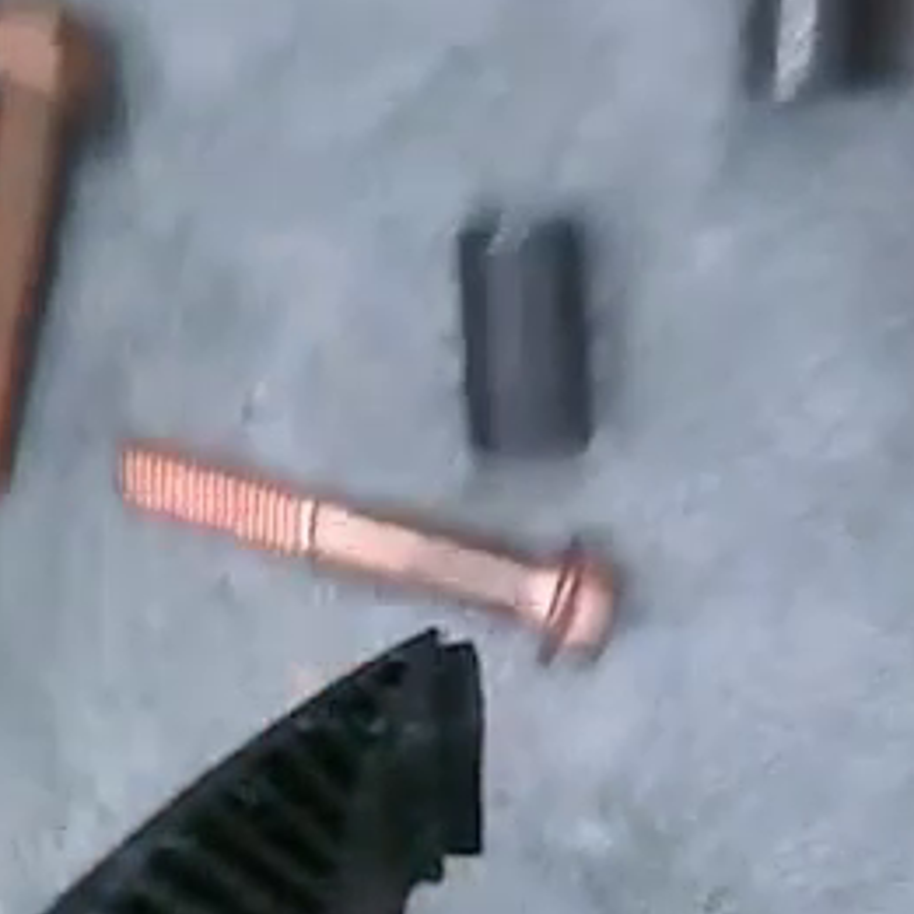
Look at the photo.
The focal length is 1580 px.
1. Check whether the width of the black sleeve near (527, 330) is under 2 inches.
Yes
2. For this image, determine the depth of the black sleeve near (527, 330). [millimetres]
223 millimetres, roughly.
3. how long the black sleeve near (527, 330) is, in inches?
Best guess, 1.3 inches.
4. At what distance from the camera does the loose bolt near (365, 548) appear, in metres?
Roughly 0.234 metres from the viewpoint.
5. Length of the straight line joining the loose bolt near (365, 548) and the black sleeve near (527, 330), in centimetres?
My estimate is 4.1 centimetres.
